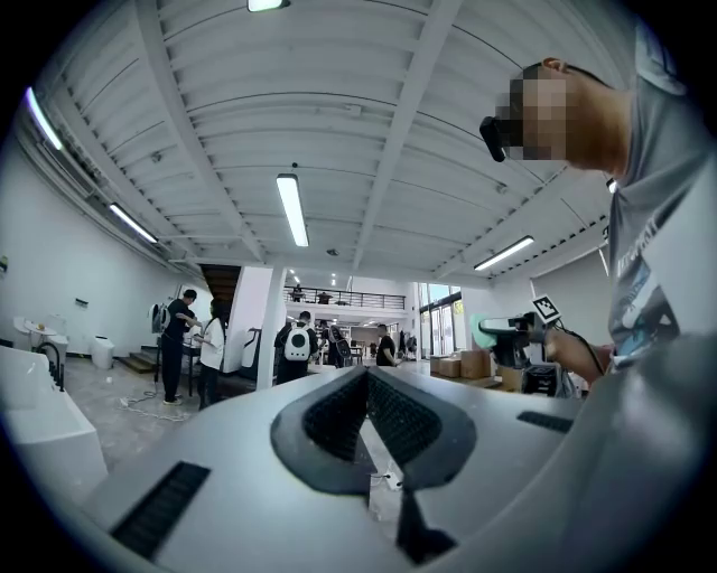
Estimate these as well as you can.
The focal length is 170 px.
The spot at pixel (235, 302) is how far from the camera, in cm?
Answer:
299 cm
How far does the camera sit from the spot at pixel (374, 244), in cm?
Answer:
283 cm
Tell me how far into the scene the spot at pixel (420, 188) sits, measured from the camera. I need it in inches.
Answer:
66 in
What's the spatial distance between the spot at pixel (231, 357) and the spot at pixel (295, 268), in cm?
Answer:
223 cm
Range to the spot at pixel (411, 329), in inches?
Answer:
263 in
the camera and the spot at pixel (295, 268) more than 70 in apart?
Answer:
yes
